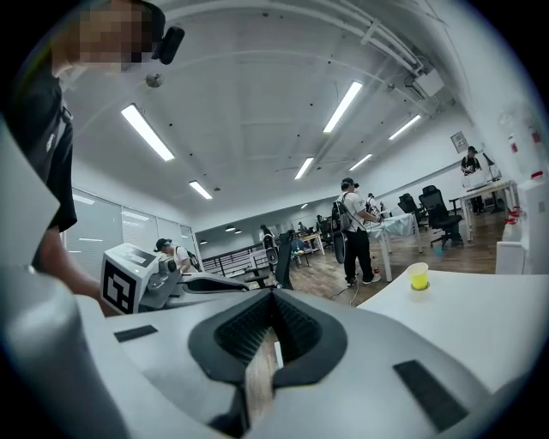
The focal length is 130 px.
The image puts the surface at [178, 200] at a depth of 3.85m.
The Euclidean distance from the surface at [247, 176] to the surface at [380, 262] measures 4.61m.
The surface at [358, 129] is at a depth of 3.02m.
